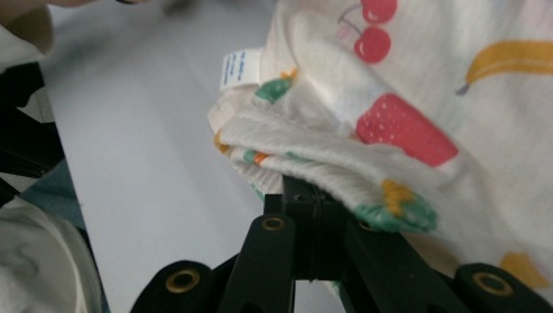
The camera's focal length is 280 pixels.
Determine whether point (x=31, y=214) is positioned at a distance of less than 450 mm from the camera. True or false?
True

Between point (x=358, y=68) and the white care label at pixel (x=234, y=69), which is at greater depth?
The white care label at pixel (x=234, y=69)

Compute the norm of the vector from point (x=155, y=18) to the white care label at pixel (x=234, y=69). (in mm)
107 mm

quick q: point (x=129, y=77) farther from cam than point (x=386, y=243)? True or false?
True

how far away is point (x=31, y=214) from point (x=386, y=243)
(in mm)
393 mm

